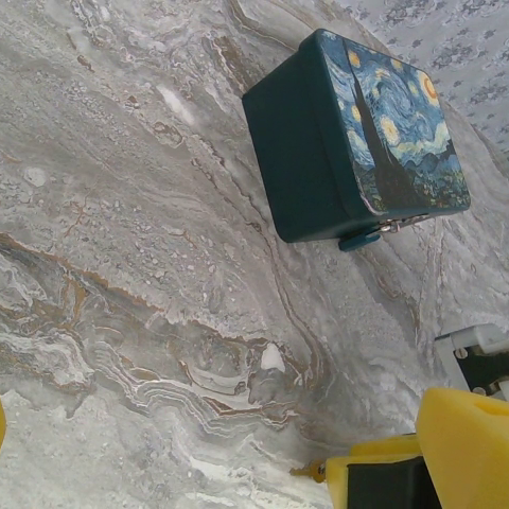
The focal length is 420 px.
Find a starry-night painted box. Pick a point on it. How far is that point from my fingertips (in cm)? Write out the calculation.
Where the fingertips would meet: at (209, 411), depth: about 9.3 cm
Starry-night painted box: at (357, 158), depth: about 25.4 cm
Forward = object depth - fingertip depth = 25.4 - 9.3 = 16.1 cm
Right of the fingertips: about 9.3 cm
Down from the fingertips: about -9.4 cm
Total distance = sqrt(forward^2 + right^2 + down^2) = sqrt(16.1^2 + 9.3^2 + (-9.4)^2) = 20.8 cm
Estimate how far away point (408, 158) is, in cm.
29.9
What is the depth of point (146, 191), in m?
0.247
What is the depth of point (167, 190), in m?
0.255
